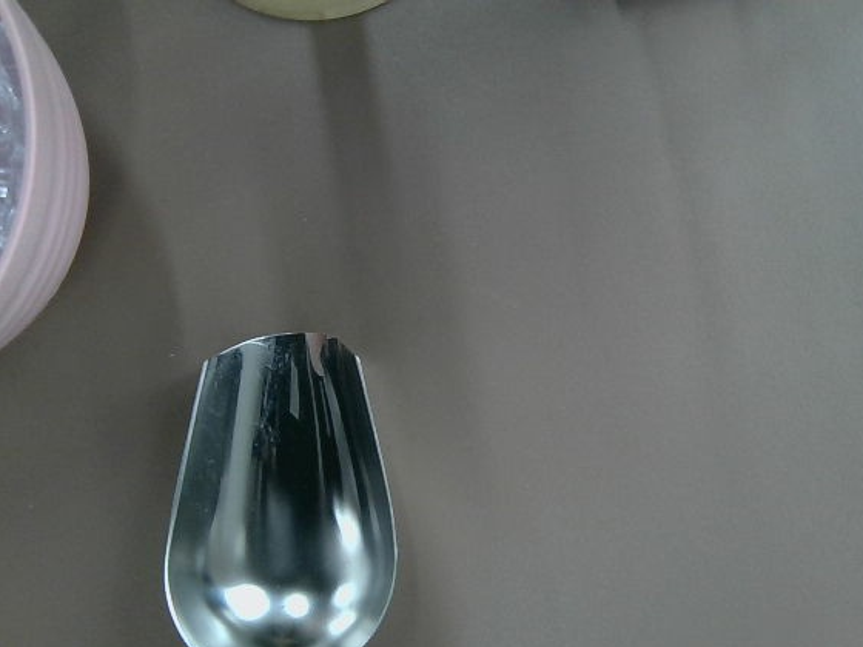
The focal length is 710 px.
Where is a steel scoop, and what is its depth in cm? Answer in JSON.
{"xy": [282, 509], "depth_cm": 30.6}
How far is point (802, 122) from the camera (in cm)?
32.8
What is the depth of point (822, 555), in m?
0.33
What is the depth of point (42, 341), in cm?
33.9
